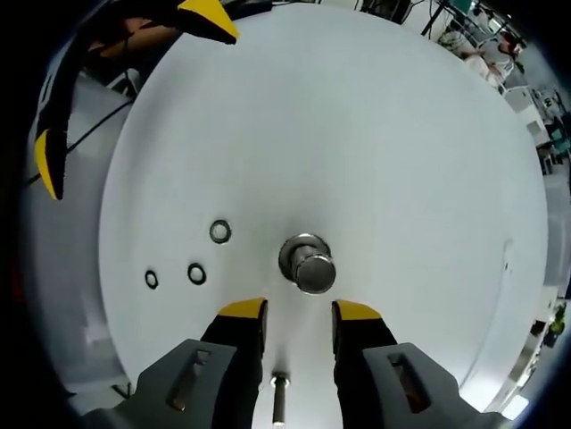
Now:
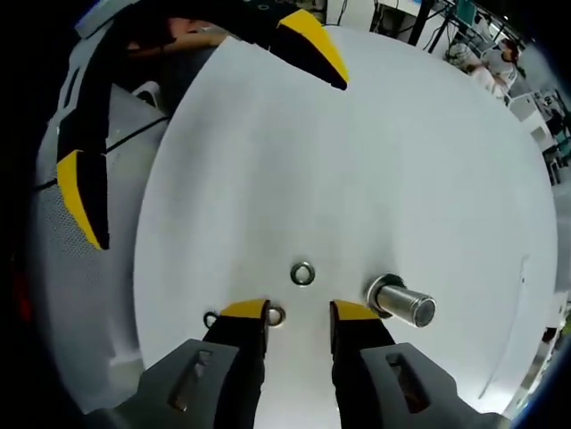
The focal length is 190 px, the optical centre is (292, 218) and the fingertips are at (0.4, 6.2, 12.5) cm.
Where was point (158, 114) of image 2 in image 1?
[124, 100]
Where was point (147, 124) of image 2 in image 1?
[114, 110]
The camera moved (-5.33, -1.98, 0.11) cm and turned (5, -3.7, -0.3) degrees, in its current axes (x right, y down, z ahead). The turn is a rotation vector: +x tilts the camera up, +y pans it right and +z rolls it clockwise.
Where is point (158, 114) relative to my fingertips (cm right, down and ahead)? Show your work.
Match in image 1: (124, 100)
Lens distortion: too large to triangulate
Depth by eye ~ 17.1 cm
Right of the camera ~ -17.3 cm
Down from the camera ~ -13.4 cm
Offset = (right, down, depth) - fingertips = (-17.3, -13.4, 17.1) - (0.4, 6.2, 12.5) = (-17.7, -19.6, 4.6) cm
Between the fingers? no
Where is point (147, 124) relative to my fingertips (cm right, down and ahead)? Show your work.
Match in image 1: (114, 110)
Lens distortion: too large to triangulate
Depth by eye ~ 15.9 cm
Right of the camera ~ -17.7 cm
Down from the camera ~ -11.5 cm
Offset = (right, down, depth) - fingertips = (-17.7, -11.5, 15.9) - (0.4, 6.2, 12.5) = (-18.1, -17.7, 3.4) cm
Between the fingers? no
